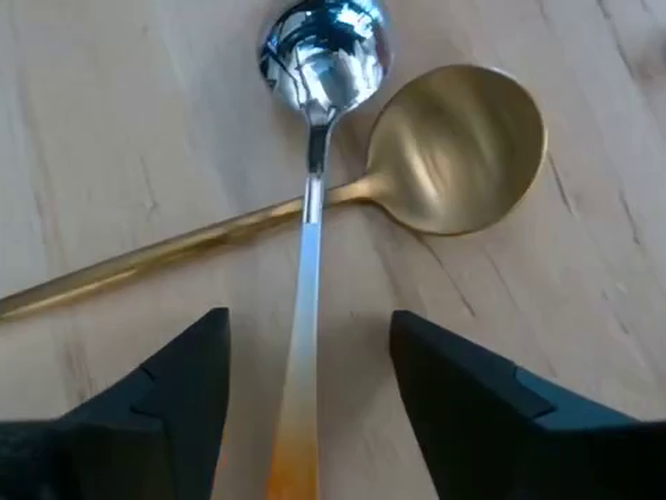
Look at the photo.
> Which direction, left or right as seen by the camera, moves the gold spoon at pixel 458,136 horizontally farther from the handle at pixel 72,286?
right
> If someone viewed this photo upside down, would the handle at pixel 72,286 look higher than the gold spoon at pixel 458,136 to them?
yes
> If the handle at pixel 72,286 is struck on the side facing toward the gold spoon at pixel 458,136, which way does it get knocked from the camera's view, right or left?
left
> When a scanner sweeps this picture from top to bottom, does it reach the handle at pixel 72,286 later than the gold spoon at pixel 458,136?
yes
